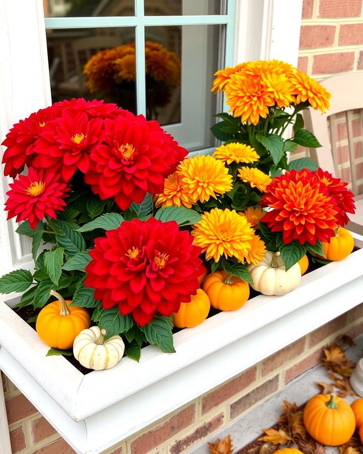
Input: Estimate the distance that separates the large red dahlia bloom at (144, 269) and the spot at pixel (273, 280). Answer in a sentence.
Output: Between the large red dahlia bloom at (144, 269) and the spot at pixel (273, 280), the distance is 327mm.
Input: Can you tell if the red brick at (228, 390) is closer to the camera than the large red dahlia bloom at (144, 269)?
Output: No.
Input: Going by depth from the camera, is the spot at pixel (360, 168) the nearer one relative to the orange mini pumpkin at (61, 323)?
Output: No.
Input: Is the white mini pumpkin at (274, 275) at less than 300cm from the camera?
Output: Yes.
